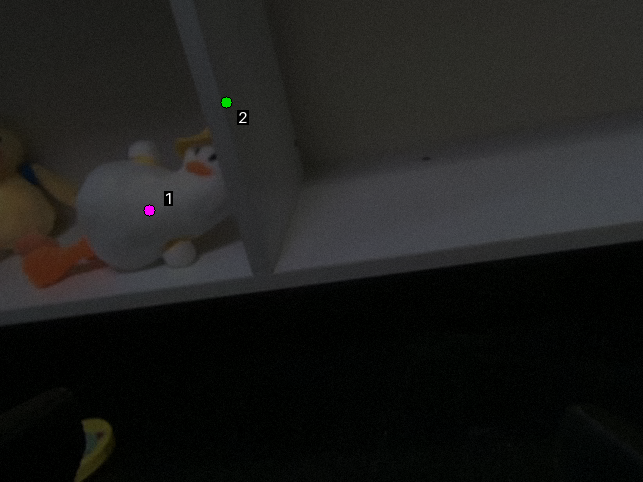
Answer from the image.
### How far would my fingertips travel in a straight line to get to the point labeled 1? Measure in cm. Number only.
26.8

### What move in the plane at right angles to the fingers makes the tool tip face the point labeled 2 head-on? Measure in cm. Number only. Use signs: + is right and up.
-5.8, +1.1

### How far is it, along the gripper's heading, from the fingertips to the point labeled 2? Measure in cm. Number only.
20.7

